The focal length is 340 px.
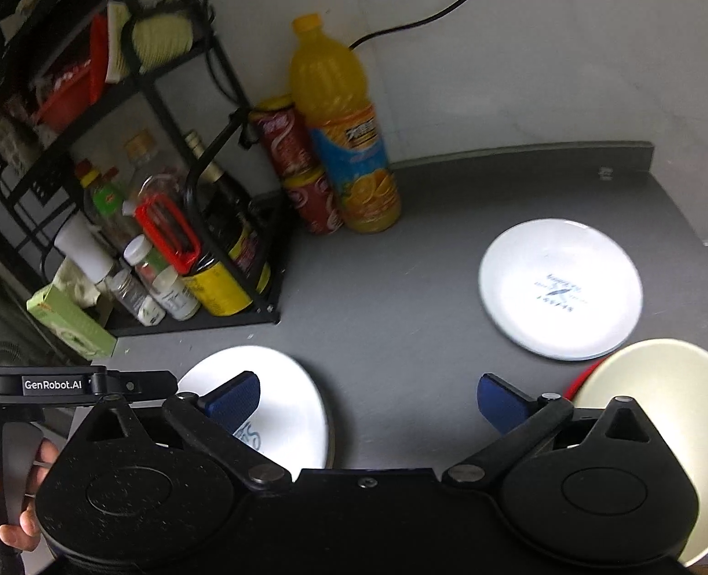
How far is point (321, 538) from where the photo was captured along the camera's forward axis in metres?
0.041

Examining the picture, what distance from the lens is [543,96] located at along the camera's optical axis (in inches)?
13.05

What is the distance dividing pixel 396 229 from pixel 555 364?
0.834ft

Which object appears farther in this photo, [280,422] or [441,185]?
[441,185]

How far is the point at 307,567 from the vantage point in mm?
35

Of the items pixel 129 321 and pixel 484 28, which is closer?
pixel 484 28

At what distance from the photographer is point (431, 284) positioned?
35.7 centimetres

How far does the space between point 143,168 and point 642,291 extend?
532mm

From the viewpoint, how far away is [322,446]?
0.257 meters

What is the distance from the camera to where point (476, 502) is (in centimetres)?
4.7

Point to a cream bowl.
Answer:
(654,402)

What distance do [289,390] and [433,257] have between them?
0.705ft

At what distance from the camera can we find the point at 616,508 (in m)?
0.035

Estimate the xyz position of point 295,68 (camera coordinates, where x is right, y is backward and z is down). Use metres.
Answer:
(-0.060, -0.283, -0.219)

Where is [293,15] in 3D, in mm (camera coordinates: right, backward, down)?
(-72, -283, -306)

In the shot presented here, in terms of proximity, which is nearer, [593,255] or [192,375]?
[593,255]

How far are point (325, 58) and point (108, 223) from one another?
1.119 ft

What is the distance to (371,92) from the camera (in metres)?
0.365
